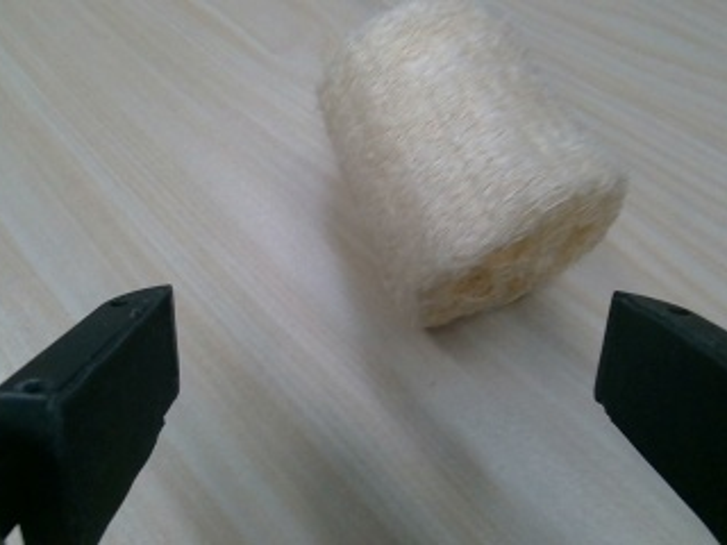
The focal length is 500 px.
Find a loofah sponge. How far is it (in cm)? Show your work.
Pixel: (464, 160)
Endpoints: (366, 225), (539, 88)
Span in pixels = sqrt((539 - 366)**2 + (225 - 88)**2) = 221 px
Actual span ~ 5.2 cm
Depth = focal length * actual span / span in pixels = 500 * 5.2 / 221 = 11.8 cm
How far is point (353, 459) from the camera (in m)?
0.132
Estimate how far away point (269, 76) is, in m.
0.202
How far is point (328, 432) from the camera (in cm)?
13.5
